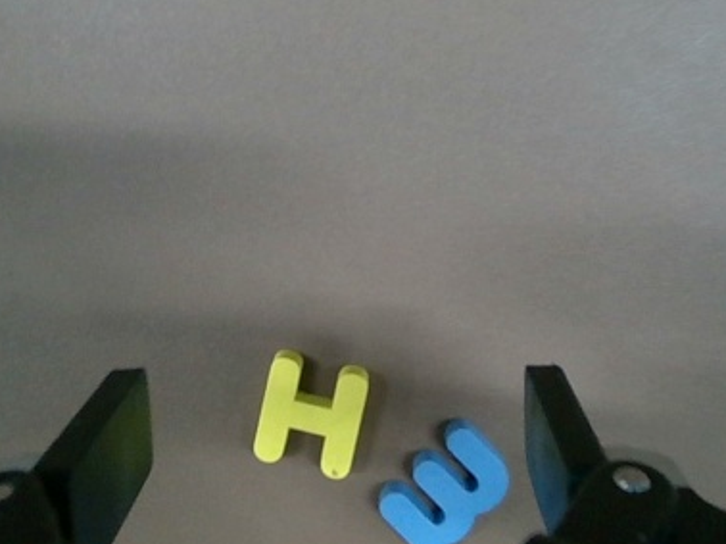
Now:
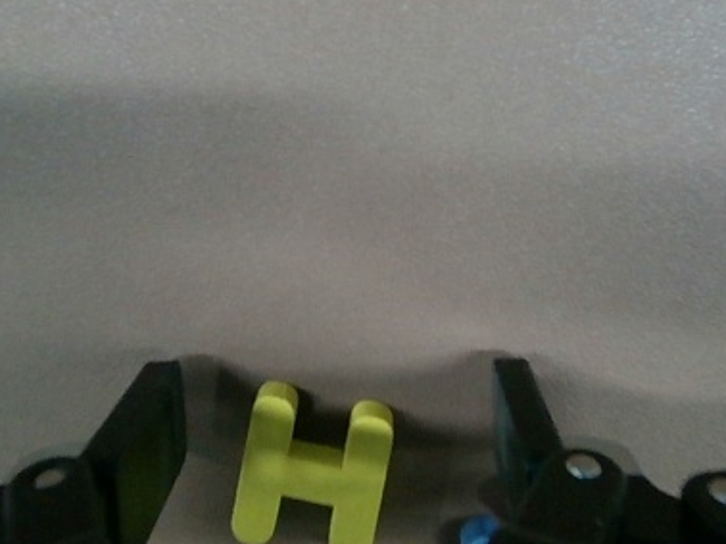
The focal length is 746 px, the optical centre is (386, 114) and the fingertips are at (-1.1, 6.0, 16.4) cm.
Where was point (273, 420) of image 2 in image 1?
[285, 374]
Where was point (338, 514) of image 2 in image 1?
[329, 442]
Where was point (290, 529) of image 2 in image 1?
[295, 450]
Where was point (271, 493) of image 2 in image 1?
[281, 425]
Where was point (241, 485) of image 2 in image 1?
[261, 418]
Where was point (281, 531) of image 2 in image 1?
[288, 452]
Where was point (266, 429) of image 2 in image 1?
[279, 381]
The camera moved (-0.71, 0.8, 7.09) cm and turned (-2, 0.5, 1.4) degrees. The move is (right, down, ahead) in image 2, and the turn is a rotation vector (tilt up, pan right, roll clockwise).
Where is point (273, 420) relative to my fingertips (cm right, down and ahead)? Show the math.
Match in image 1: (285, 374)
Lens distortion: small
Without the rotation = (285, 374) rotated by (2, -0.5, -1.4) degrees = (286, 348)
Parallax in y = 348 − 420 = -72 px
Pixels from centre = 348 − 114 = 234 px
Depth = (focal length × move down − pixels from centre × move ahead) ÷ parallax = (746 × 0.8 − 234 × 7.09) ÷ (-72) = (596.8 − 1659.06) ÷ (-72) = -1062.26 ÷ (-72) = 14.8 cm
Right of the camera = (x − centre x) × depth ÷ focal length = (273 − 386) × 14.8 ÷ 746 = -2.2 cm
Down from the camera = (y − centre y) × depth ÷ focal length = (420 − 114) × 14.8 ÷ 746 = 6.1 cm
From the fingertips = (right, down, depth) − fingertips = (-2.2, 6.1, 14.8) − (-1.1, 6.0, 16.4) = (-1.1, 0.1, -1.6) cm
Between the fingers? yes
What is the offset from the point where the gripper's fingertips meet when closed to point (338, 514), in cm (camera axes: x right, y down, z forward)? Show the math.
Match in image 1: (329, 442)
Lens distortion: small
Without the rotation = (329, 442) rotated by (2, -0.5, -1.4) degrees = (331, 413)
Parallax in y = 413 − 514 = -101 px
Pixels from centre = 413 − 114 = 299 px
Depth = (focal length × move down − pixels from centre × move ahead) ÷ parallax = (746 × 0.8 − 299 × 7.09) ÷ (-101) = (596.8 − 2119.91) ÷ (-101) = -1523.11 ÷ (-101) = 15.1 cm
Right of the camera = (x − centre x) × depth ÷ focal length = (338 − 386) × 15.1 ÷ 746 = -1.0 cm
Down from the camera = (y − centre y) × depth ÷ focal length = (514 − 114) × 15.1 ÷ 746 = 8.1 cm
From the fingertips = (right, down, depth) − fingertips = (-1.0, 8.1, 15.1) − (-1.1, 6.0, 16.4) = (0.1, 2.1, -1.3) cm
Between the fingers? no
